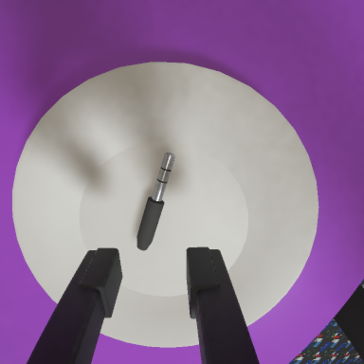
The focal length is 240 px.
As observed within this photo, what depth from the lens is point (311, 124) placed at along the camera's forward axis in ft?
0.475

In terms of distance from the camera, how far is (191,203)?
0.497 ft

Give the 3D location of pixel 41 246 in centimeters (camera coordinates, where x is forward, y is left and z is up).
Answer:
(14.4, 9.8, -4.5)

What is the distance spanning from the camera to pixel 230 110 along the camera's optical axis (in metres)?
0.126

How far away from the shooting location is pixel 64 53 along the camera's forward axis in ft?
0.420

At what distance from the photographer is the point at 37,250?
14.2cm

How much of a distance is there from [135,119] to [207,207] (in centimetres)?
7.1

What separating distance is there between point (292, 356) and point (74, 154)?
308 millimetres

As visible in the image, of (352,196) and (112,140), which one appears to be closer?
(112,140)

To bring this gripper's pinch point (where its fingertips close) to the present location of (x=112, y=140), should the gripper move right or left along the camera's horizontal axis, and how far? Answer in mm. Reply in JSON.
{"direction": "left", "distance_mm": 28}

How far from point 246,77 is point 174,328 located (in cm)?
19.0

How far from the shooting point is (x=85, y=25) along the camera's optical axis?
0.406 ft

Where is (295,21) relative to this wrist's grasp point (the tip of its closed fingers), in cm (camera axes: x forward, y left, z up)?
(2.0, -9.2, 14.9)

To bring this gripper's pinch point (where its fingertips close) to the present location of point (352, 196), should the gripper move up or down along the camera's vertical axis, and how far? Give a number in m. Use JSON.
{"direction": "up", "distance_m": 0.026}

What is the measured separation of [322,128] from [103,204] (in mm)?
158

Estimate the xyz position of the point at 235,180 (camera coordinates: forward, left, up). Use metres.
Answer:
(0.149, -0.034, 0.001)

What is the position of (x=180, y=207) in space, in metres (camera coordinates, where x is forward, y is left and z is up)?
(0.152, 0.001, -0.017)

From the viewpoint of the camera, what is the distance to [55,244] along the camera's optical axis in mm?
148

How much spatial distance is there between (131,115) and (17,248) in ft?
0.482

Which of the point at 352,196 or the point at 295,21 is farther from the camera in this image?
the point at 352,196

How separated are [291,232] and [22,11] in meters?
0.250

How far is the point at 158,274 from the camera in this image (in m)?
0.164

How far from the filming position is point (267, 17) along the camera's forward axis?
12.6cm

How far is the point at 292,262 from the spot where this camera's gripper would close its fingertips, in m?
0.102
